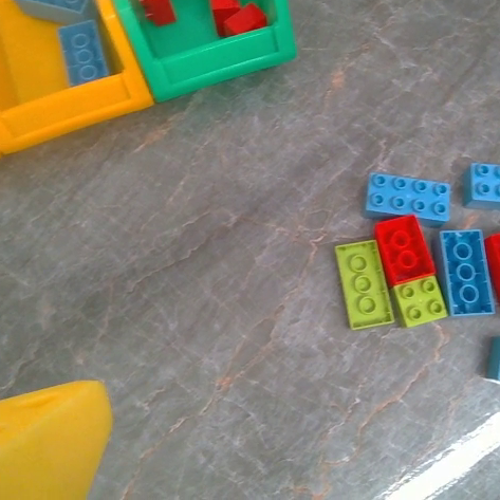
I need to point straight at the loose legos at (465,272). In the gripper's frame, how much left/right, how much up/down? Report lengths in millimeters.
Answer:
right: 113 millimeters; down: 80 millimeters
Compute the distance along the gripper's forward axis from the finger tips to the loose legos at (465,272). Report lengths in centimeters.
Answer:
about 20.5 centimeters
